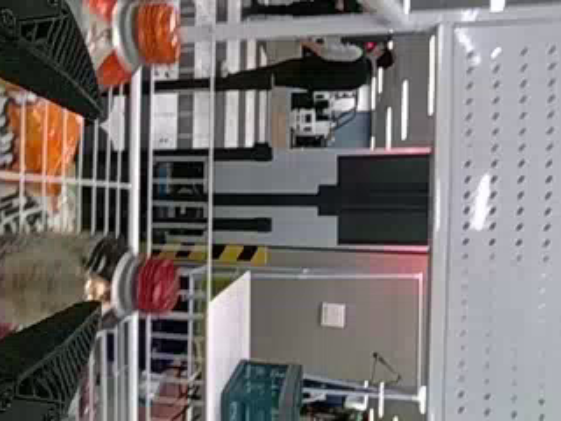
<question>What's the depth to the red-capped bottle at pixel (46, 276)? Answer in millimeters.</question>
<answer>218</answer>
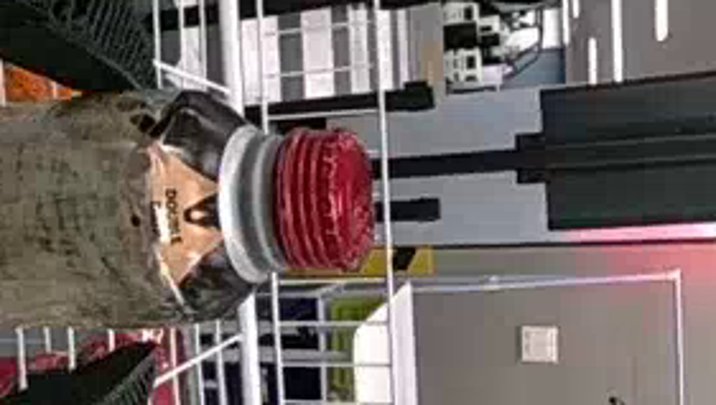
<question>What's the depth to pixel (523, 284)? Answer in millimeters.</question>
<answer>1677</answer>
